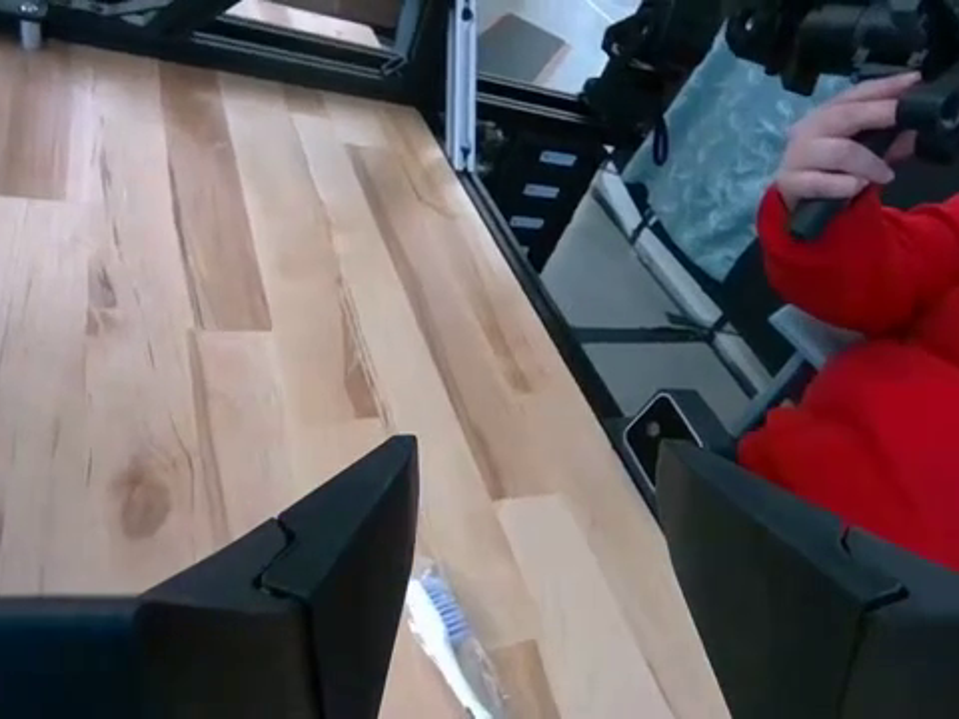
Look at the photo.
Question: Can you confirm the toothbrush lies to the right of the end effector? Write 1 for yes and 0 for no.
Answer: 0

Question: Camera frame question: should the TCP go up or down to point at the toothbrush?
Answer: down

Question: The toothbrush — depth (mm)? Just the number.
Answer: 268

